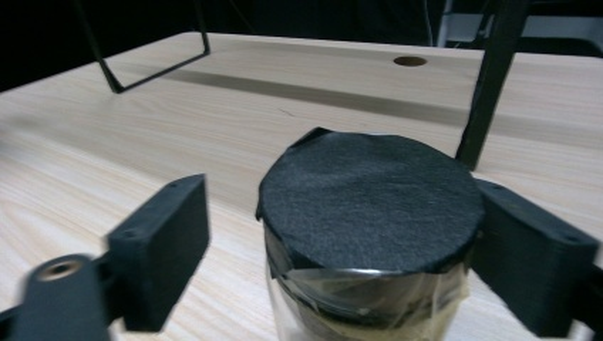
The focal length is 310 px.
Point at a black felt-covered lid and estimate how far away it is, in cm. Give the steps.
Position in the image: (369, 205)
Endpoints: (259, 196), (481, 205)
Span in the image = √((481 - 259)² + (205 - 196)²) = 222 px
True span ≈ 4.8 cm
Depth = focal length × true span / span in the image = 310 × 4.8 / 222 = 6.7 cm
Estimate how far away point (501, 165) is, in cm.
25.1
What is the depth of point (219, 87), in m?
0.432
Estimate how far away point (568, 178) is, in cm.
23.3
